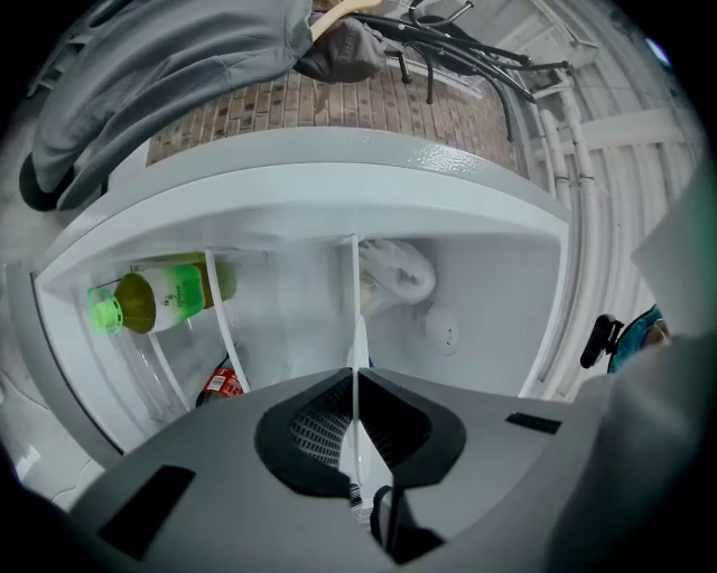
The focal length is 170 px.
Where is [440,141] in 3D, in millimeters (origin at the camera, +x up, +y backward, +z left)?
(639, -586, -378)

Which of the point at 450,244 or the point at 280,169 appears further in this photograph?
the point at 450,244

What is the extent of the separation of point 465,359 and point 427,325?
0.403ft

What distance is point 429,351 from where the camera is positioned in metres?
0.40

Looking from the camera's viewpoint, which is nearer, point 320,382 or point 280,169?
point 280,169

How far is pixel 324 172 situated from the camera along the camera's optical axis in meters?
0.07

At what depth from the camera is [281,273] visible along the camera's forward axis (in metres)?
0.47

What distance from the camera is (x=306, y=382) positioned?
8.5 cm

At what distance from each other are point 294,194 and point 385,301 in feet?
1.28

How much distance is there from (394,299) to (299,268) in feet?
0.94

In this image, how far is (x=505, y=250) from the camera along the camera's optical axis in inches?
7.64

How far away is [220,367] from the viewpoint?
326 millimetres

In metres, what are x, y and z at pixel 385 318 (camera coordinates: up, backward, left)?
(-0.122, -0.558, -0.096)

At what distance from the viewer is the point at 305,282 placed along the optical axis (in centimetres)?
49.3

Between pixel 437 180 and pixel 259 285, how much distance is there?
519mm

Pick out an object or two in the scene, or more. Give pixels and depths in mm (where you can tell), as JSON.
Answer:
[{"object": "plate", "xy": [359, 345]}, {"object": "red can", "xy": [224, 384], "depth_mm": 281}, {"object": "green bottle", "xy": [157, 300]}]

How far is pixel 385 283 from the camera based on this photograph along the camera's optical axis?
0.37 meters

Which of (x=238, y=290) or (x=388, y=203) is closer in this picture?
(x=388, y=203)
